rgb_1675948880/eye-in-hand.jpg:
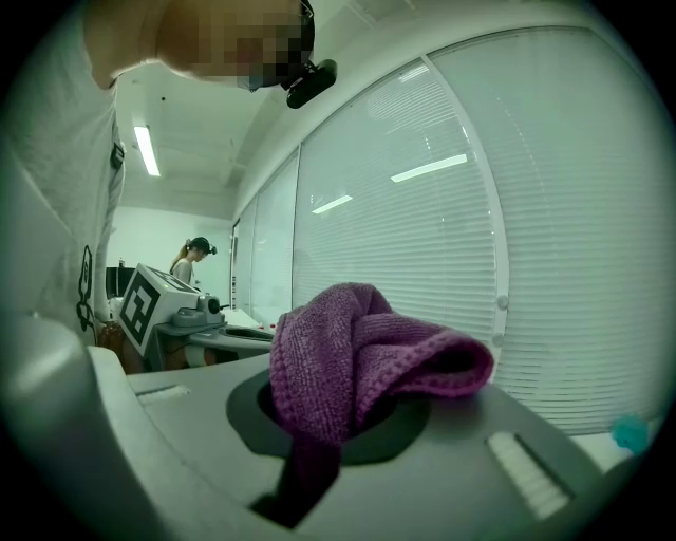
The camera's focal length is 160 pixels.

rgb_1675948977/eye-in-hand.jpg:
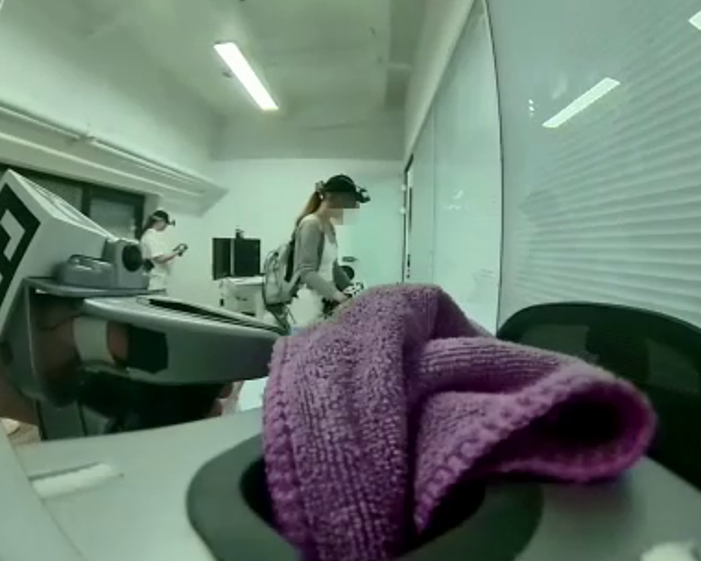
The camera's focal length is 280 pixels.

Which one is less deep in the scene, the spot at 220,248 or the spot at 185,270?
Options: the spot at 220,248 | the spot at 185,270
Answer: the spot at 220,248
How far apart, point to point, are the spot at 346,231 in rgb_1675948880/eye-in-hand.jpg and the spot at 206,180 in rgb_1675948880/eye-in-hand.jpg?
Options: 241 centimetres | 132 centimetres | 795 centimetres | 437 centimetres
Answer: 437 centimetres
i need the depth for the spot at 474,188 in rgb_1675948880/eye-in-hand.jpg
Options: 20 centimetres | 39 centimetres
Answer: 39 centimetres
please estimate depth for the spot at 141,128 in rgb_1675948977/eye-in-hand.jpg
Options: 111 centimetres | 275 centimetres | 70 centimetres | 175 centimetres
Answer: 275 centimetres
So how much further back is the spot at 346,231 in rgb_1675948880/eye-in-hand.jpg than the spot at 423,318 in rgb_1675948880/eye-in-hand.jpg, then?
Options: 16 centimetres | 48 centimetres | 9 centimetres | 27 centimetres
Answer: 27 centimetres
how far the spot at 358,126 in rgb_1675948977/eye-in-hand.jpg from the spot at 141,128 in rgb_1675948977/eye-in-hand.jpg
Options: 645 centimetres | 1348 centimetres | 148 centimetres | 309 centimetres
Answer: 309 centimetres
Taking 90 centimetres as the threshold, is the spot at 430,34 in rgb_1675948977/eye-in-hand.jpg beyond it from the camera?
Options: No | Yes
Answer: Yes
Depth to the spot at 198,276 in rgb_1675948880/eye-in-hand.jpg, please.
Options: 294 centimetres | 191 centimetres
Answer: 294 centimetres
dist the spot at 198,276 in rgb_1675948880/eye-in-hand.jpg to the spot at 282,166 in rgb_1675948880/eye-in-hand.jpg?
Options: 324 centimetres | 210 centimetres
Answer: 324 centimetres
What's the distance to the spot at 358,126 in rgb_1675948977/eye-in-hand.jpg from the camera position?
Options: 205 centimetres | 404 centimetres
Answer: 404 centimetres
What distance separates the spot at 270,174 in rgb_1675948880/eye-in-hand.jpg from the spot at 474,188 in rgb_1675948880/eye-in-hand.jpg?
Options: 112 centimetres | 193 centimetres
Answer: 193 centimetres
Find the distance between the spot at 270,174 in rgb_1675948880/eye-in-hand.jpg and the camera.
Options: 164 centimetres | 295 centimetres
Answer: 164 centimetres
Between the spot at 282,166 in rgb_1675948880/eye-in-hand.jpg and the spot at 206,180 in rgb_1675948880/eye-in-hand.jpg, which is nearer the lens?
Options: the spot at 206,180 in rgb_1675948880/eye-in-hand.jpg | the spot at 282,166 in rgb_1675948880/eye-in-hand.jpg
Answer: the spot at 282,166 in rgb_1675948880/eye-in-hand.jpg
